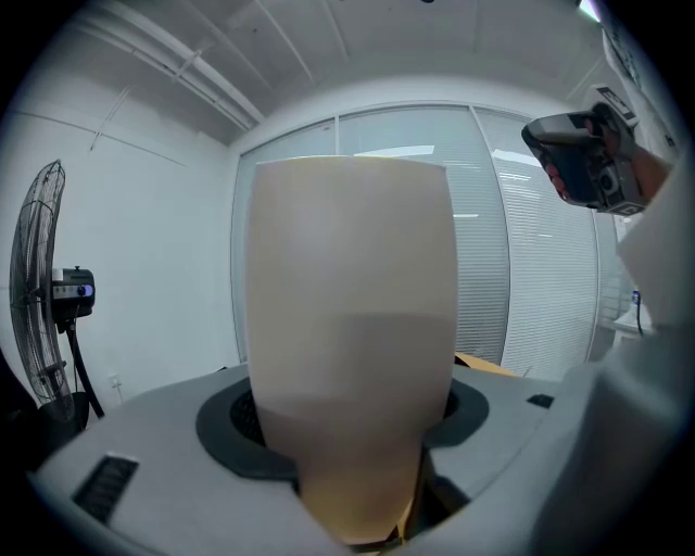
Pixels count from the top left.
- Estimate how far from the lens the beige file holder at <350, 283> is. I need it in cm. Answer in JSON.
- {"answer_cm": 6.5}
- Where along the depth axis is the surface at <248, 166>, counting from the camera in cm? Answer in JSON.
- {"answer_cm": 137.5}
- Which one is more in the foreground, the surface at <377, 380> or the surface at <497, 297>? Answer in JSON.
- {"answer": "surface at <377, 380>"}
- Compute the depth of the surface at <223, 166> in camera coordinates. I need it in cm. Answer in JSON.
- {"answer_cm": 142.8}
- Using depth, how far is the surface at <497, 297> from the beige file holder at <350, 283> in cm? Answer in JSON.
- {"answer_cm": 126.7}
